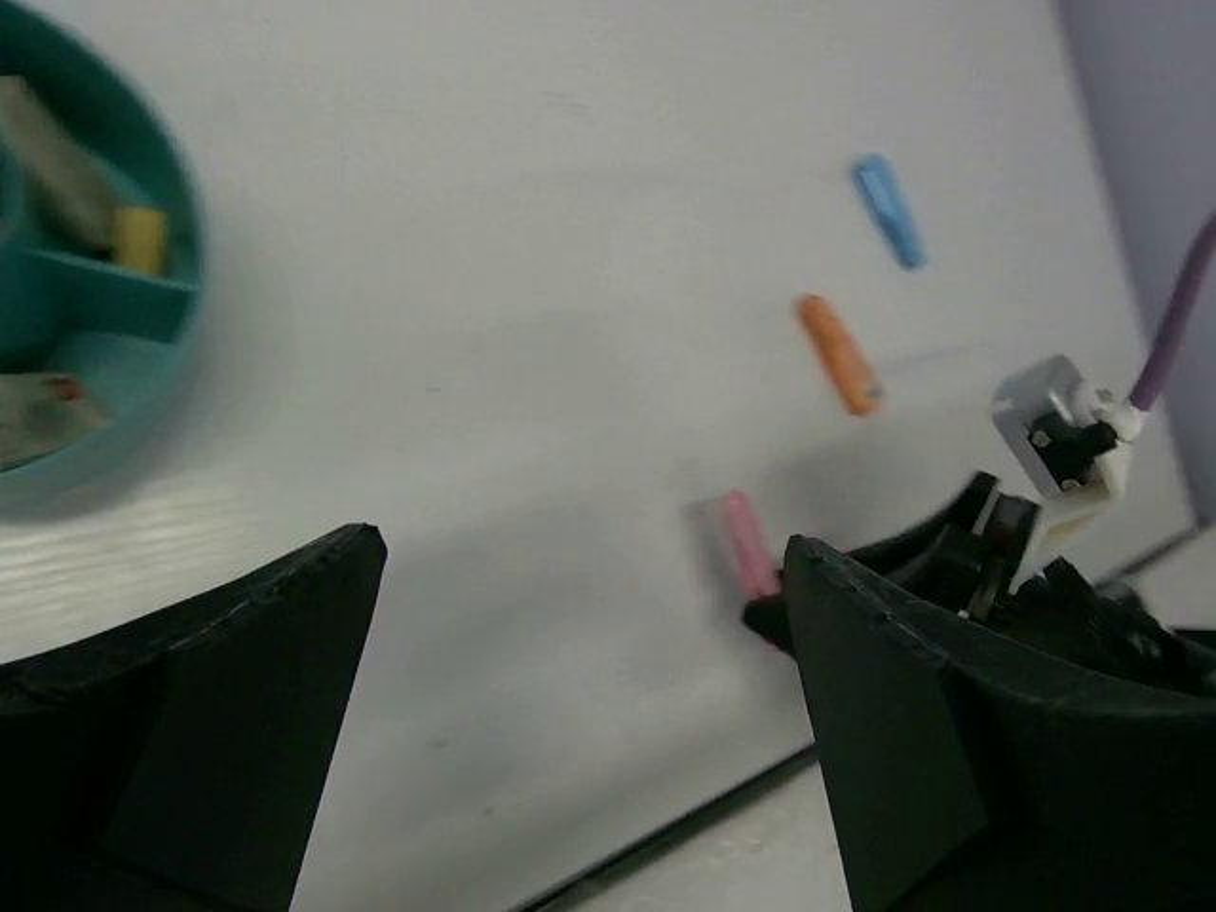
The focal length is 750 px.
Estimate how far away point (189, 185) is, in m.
0.23
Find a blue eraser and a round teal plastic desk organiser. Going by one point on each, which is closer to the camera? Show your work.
Blue eraser: pixel (876, 181), depth: about 50.9 cm
Round teal plastic desk organiser: pixel (86, 318), depth: about 25.3 cm
Depths: 25.3 < 50.9
Closer to the camera: round teal plastic desk organiser
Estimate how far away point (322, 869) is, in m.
0.30
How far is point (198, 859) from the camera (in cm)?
8.7
